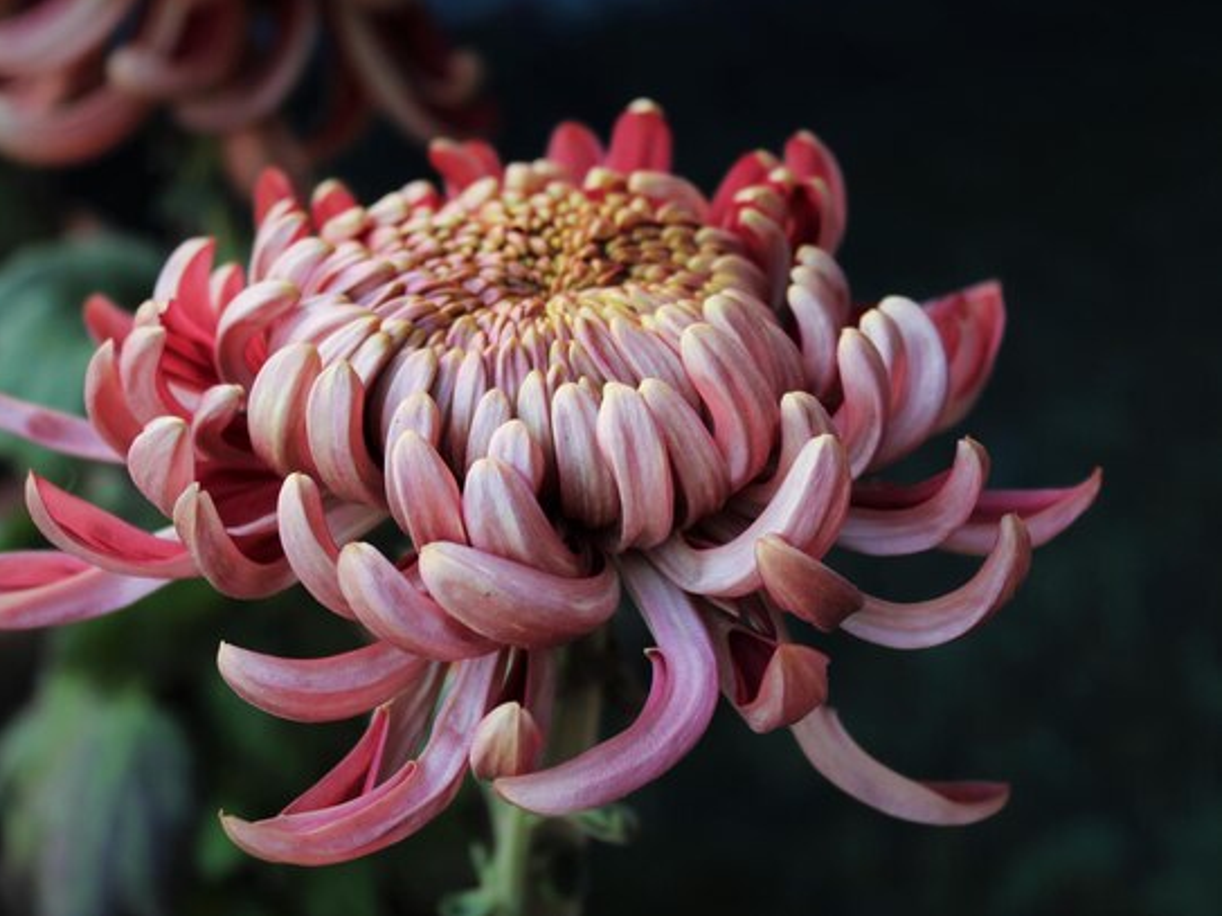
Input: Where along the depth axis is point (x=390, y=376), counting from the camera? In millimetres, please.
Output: 286 mm
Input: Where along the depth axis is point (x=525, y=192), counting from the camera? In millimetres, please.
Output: 315 mm
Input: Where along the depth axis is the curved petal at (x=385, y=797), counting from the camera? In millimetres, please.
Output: 268 mm
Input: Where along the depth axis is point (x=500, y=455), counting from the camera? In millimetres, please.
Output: 271 mm
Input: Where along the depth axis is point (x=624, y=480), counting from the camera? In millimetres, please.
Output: 271 mm
